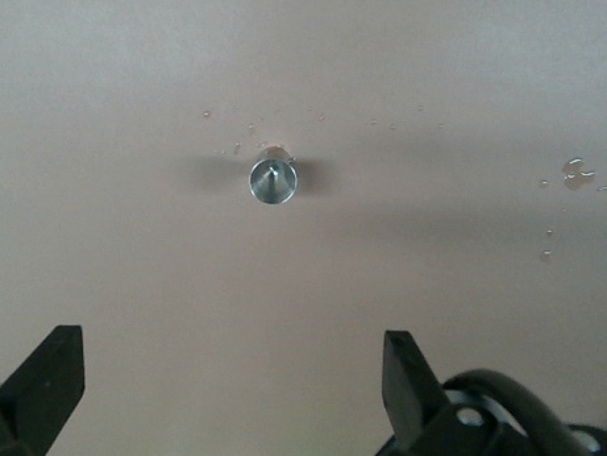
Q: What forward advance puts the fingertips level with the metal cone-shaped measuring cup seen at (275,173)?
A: ~0.437 meters
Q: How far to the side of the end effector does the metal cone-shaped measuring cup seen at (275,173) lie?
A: 0.021 meters right
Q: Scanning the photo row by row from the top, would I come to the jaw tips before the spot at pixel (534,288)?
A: no
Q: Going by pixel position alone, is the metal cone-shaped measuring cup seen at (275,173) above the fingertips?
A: yes
